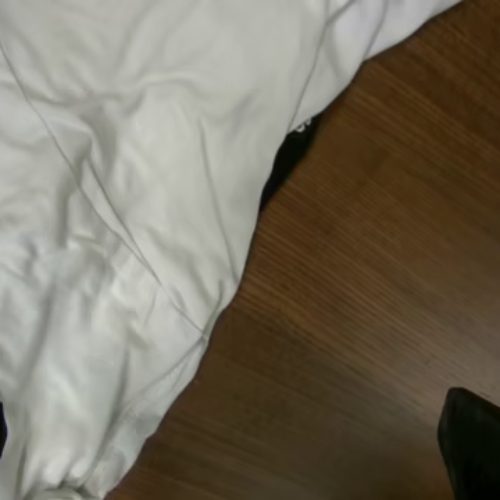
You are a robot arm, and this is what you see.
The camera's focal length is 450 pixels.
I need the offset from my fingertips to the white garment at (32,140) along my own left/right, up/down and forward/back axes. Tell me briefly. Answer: Estimate: 0.069m left, 0.036m up and 0.093m forward.
